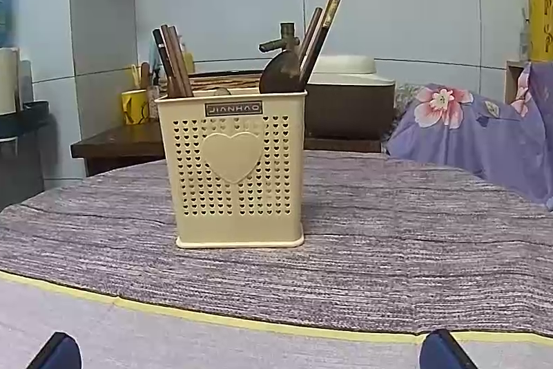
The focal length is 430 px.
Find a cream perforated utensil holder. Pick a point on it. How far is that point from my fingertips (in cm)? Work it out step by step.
Where the fingertips would meet: pixel (253, 330), depth ≈ 12.9 cm
Cream perforated utensil holder: pixel (232, 148), depth ≈ 39.9 cm
Ahead = object depth - fingertip depth = 39.9 - 12.9 = 27.0 cm
Right of the fingertips ≈ -1.7 cm
Down from the fingertips ≈ -9.8 cm
Total distance = √(ahead² + right² + down²) = √(27.0² + (-1.7)² + (-9.8)²) = 28.8 cm
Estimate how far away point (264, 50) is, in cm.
119.9
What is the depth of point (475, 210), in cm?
48.9
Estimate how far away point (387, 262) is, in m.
0.391
